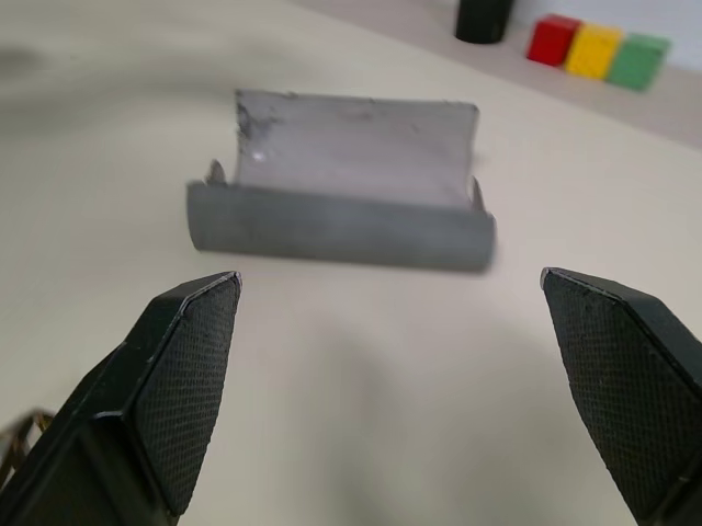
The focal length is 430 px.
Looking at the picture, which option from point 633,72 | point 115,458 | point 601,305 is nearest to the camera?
point 115,458

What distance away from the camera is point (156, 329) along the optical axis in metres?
0.07

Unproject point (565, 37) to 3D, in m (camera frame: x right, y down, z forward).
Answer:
(0.242, -0.246, 0.464)

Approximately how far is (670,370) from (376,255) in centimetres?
17.6

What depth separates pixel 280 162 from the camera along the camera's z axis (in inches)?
11.00

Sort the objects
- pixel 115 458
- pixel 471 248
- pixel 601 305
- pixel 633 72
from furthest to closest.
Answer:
pixel 633 72 → pixel 471 248 → pixel 601 305 → pixel 115 458

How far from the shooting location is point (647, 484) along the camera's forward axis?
0.07 metres

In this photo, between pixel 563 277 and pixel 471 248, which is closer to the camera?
pixel 563 277

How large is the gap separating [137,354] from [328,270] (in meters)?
0.17

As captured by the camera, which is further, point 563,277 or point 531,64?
point 531,64

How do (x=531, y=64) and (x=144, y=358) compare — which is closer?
(x=144, y=358)

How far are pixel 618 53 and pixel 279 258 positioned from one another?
448 millimetres

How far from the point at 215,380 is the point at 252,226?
0.15m

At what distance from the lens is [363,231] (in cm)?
23.3

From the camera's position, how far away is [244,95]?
0.27 metres

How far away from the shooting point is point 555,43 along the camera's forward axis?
0.47m

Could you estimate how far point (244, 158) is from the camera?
27.6 centimetres

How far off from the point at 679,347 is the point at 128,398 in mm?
79

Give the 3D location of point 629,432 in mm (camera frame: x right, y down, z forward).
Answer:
(47, 28, 70)

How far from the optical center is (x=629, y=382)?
0.07 m

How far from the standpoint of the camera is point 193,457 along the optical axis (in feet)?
0.24

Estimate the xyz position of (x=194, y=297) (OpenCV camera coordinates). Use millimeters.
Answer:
(-27, 6, 77)
